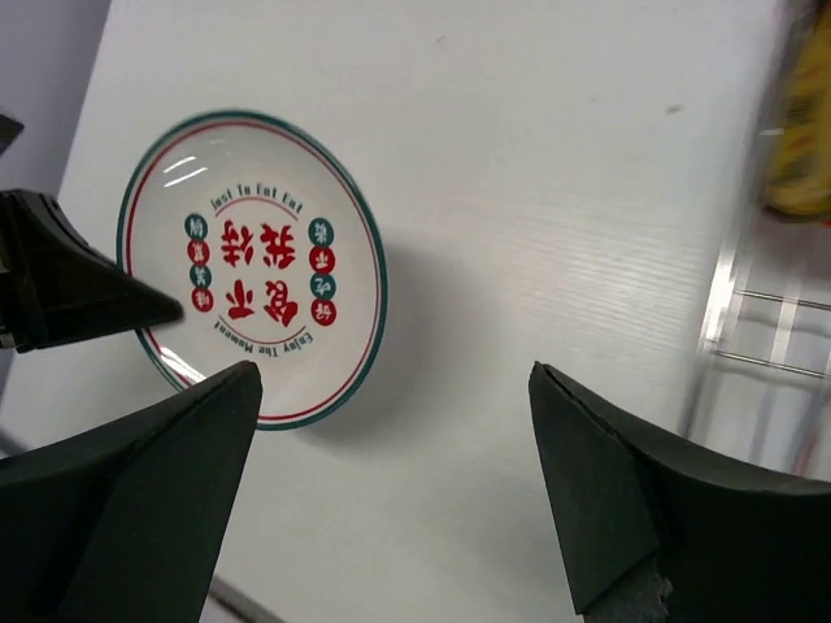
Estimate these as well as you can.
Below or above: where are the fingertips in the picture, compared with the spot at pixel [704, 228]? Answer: below
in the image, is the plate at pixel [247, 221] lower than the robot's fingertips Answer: no
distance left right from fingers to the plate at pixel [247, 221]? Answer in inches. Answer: left by 4.0
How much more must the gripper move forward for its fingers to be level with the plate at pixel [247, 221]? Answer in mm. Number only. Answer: 170
